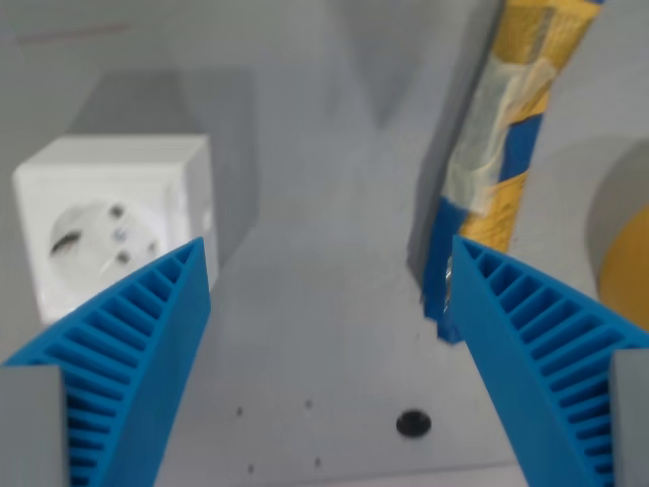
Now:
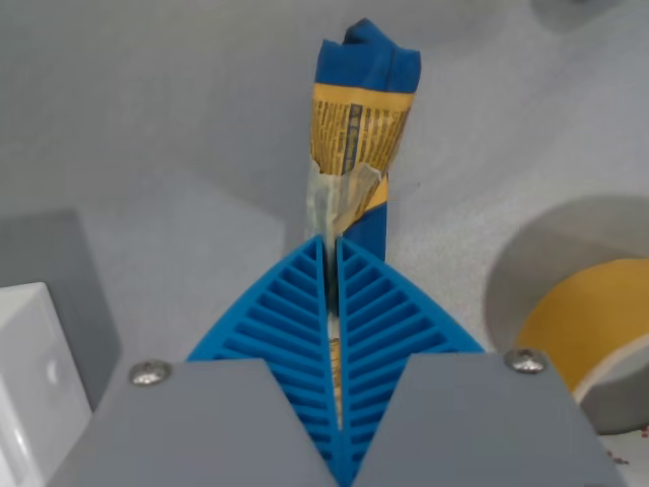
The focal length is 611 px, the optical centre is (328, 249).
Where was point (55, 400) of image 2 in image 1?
[206, 244]
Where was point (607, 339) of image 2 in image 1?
out of view
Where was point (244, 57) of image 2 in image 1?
out of view
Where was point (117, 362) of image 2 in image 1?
[253, 223]
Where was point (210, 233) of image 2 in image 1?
[363, 113]
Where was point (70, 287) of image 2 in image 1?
[228, 146]
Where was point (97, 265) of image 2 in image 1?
[257, 129]
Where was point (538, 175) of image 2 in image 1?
out of view
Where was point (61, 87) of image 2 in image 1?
out of view
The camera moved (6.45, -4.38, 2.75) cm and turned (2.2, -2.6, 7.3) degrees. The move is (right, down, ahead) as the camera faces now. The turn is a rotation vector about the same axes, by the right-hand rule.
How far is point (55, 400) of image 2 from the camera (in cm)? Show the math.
Match in image 1: (206, 244)
Lens distortion: small
With the camera's turn undone = (206, 244) rotated by (-2.2, 2.6, -7.3) degrees = (236, 281)
Disparity in x = 236 - 55 = 181 px
Pixels from centre = 236 - 328 = -92 px
Depth = (focal length * move right - pixels from centre * move ahead) / disparity = (611 * 6.45 - (-92) * 2.75) / 181 = (3940.95 - (-253)) / 181 = 4193.95 / 181 = 23.2 cm
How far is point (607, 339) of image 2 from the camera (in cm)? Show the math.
Match in image 1: out of view, so can't triangulate
Depth by eye: about 19.2 cm
